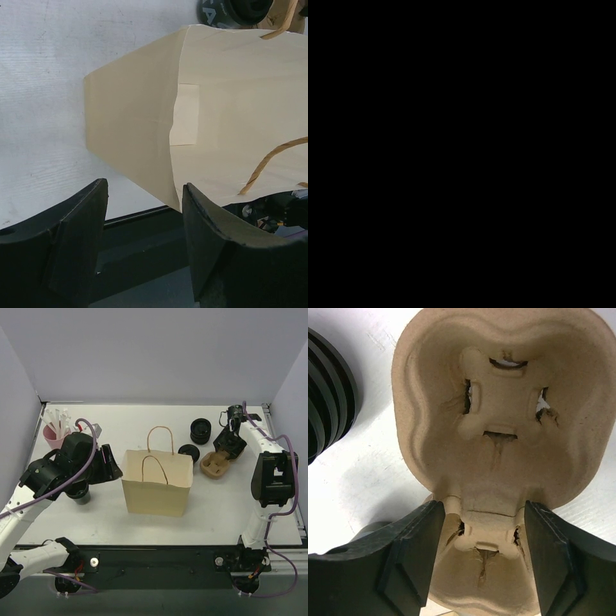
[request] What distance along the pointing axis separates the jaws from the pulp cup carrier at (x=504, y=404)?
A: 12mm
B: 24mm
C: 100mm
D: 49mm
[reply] D
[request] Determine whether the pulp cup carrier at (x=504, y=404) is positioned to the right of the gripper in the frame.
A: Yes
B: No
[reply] A
